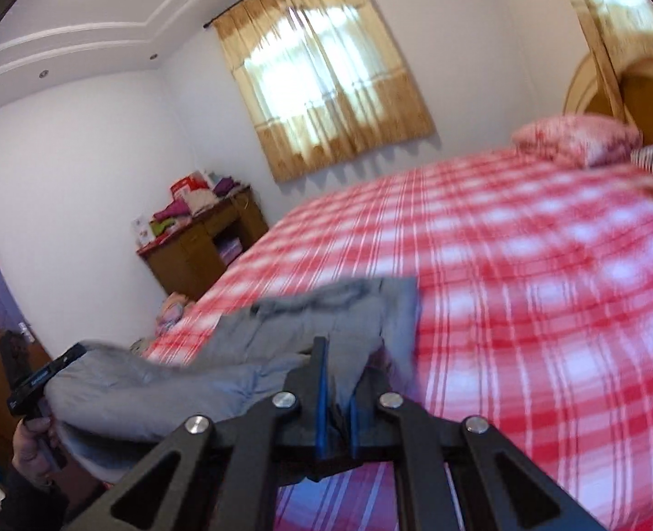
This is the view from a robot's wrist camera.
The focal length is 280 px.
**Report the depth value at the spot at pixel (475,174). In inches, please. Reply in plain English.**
The spot at pixel (475,174) is at a depth of 40.4 in.

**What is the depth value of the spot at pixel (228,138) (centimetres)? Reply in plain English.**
Looking through the camera, the spot at pixel (228,138) is about 252.2 cm away.

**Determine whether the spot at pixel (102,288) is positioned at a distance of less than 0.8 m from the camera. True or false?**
False

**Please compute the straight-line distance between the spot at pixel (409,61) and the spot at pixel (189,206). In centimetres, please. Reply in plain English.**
The vector from the spot at pixel (409,61) to the spot at pixel (189,206) has a length of 217.8 cm.

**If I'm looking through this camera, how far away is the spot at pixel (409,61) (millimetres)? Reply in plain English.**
The depth of the spot at pixel (409,61) is 1701 mm.

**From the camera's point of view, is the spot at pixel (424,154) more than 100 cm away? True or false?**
True

